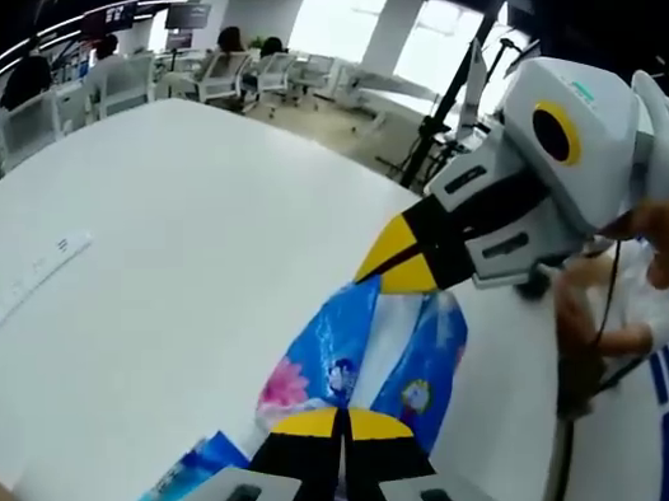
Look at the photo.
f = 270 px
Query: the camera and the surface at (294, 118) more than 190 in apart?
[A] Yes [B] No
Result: [B] No
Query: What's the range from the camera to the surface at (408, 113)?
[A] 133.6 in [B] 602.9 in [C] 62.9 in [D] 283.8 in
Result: [C] 62.9 in
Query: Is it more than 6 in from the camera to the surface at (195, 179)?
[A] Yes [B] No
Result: [A] Yes
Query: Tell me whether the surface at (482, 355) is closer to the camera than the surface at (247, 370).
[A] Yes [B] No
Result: [B] No
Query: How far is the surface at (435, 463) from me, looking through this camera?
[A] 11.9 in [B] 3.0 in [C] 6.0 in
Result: [C] 6.0 in
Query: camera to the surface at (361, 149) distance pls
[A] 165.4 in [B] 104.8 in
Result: [B] 104.8 in
